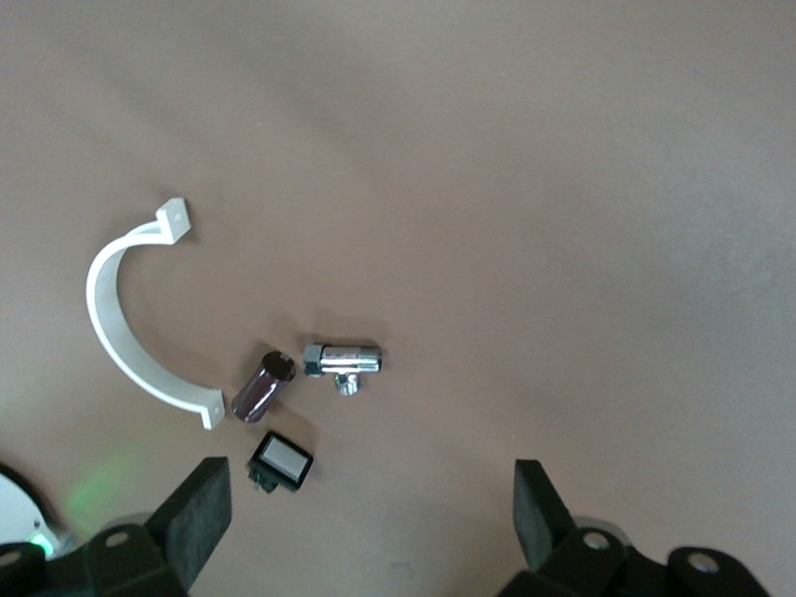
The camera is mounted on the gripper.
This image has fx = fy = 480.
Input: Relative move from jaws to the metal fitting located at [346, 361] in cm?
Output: Left 3.2 cm, then up 0.1 cm, then forward 20.1 cm.
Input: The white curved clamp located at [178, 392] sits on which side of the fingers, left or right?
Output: Left.
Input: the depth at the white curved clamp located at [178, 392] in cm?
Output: 41.5 cm.
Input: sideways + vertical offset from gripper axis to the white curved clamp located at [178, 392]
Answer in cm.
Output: Left 18.4 cm, then down 3.6 cm.
